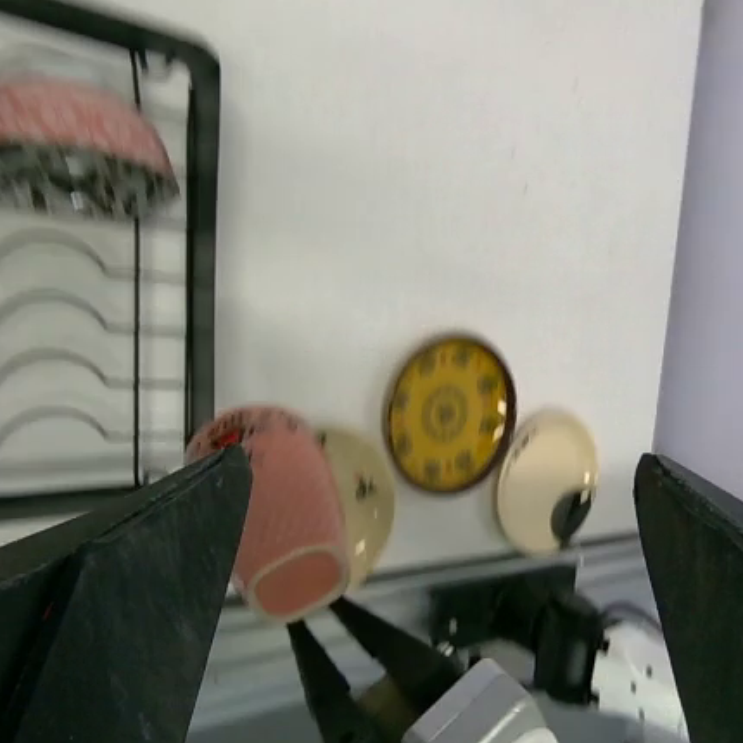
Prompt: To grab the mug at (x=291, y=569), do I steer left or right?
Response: left

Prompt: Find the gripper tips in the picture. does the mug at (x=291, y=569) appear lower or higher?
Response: Lower

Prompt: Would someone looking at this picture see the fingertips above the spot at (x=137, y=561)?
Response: Yes

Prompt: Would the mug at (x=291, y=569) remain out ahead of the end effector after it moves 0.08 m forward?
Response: No

